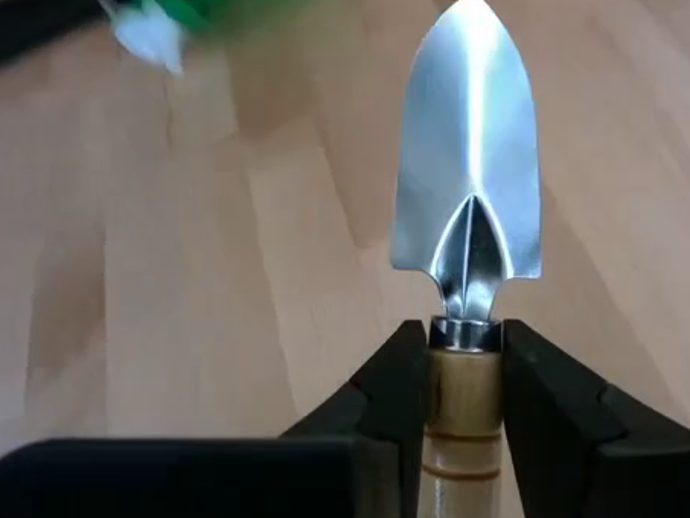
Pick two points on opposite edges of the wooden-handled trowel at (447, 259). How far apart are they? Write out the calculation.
Actual size ≈ 3.2 cm
Edges: (390, 259), (539, 259)
Size in pixels = 539 − 390 = 149 px
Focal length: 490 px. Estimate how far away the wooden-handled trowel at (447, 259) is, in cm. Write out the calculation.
Distance = focal length × actual size / size in pixels = 490 × 3.2 / 149 = 10.5 cm
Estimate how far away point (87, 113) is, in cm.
35.1
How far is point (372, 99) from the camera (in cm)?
28.5
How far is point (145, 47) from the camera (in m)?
0.347
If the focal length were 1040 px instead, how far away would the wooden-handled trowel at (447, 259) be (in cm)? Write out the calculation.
Distance = focal length × actual size / size in pixels = 1040 × 3.2 / 149 = 22.3 cm
